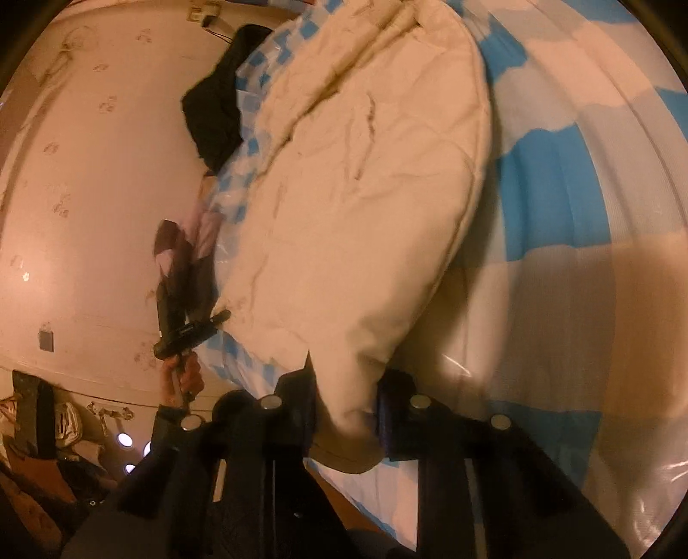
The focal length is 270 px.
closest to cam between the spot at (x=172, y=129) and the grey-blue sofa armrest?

no grey-blue sofa armrest in this image

Give a pixel on the pinkish garment, and its distance along the optical axis in cm.

(x=180, y=249), 56.0 cm

